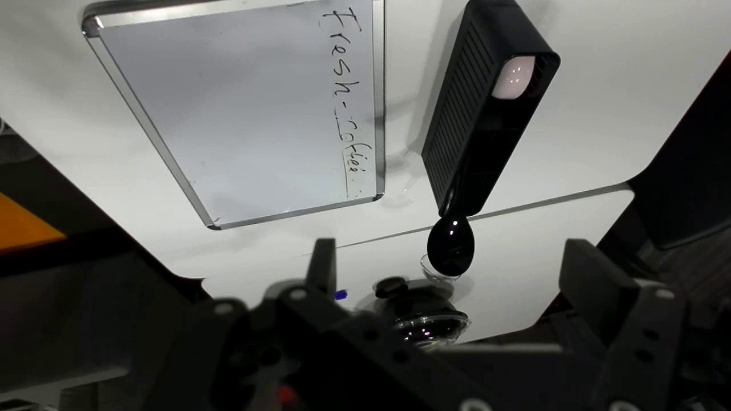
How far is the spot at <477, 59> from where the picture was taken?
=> Roughly 40.5 cm from the viewpoint.
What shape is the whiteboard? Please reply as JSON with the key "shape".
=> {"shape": "rectangular"}
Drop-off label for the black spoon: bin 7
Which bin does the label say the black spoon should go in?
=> Bin 7
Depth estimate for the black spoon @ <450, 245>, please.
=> About 46.3 cm.
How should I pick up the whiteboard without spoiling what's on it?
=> Hold it by its metal frame and avoid rubbing the writing surface.
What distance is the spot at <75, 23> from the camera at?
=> It's about 37.1 cm away.
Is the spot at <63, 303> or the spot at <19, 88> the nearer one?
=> Pretty sure it's the spot at <19, 88>.
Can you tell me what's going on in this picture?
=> A gripper's dark fingers reach over a white tabletop holding a small whiteboard with handwriting, a ribbed black holder with a black spoon, and a shiny dark rounded object.
